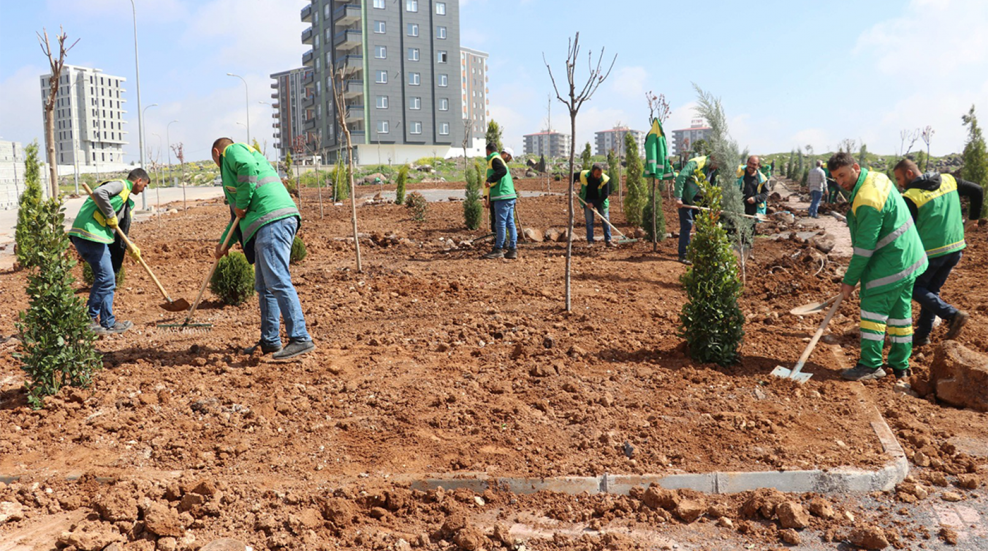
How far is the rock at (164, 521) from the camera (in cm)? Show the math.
Endpoints: (144, 524), (181, 524)
Physical size: about 16.8 cm
Size in the image = 181 - 144 = 37 px
Focal length: about 670 px
Distance from the camera = focal length * physical size / size in the image = 670 * 16.8 / 37 = 304.2 cm
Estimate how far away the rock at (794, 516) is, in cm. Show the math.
Endpoints: (776, 514), (807, 514)
Physical size: about 14.4 cm
Size in the image = 807 - 776 = 31 px
Distance from the camera = focal length * physical size / size in the image = 670 * 14.4 / 31 = 311.2 cm
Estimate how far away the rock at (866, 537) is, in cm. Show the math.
Endpoints: (848, 537), (888, 542)
Physical size: about 17.6 cm
Size in the image = sqrt((888 - 848)^2 + (542 - 537)^2) = 40 px
Distance from the camera = focal length * physical size / size in the image = 670 * 17.6 / 40 = 294.8 cm
